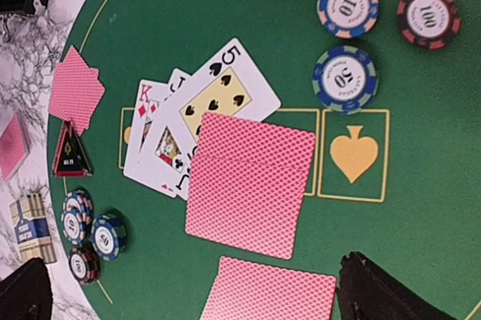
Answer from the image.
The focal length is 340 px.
As shown by the wrist cam, the gripper reaches the red-backed playing card @ x=261, y=306 in aim by moving down.
In this image, the red-backed playing card @ x=261, y=306 sits on the gripper's right.
Counting only the direction the gripper points, the red-backed playing card @ x=261, y=306 is ahead of the jaw tips by 2.7 inches.
